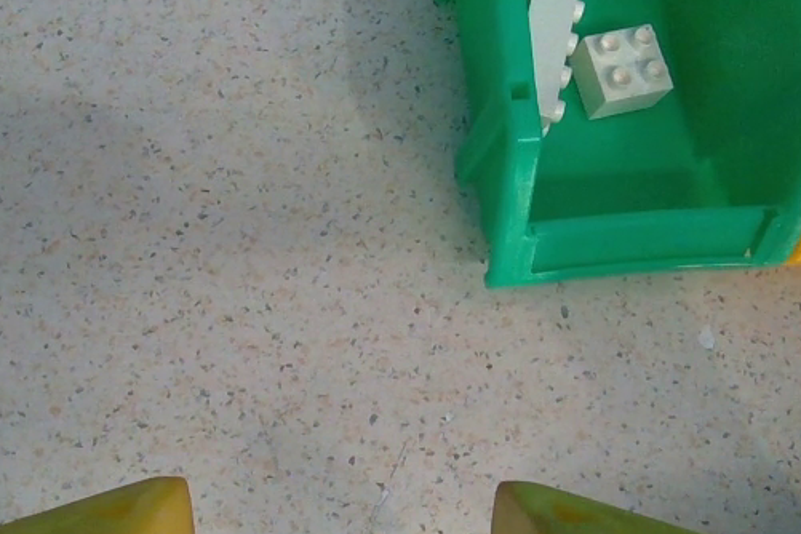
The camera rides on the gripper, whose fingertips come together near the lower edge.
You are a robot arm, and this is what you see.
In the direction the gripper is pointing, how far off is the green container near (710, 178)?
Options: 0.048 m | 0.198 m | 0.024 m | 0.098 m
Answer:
0.198 m
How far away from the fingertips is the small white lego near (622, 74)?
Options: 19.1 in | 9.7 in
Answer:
9.7 in
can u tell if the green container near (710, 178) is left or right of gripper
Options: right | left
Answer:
right
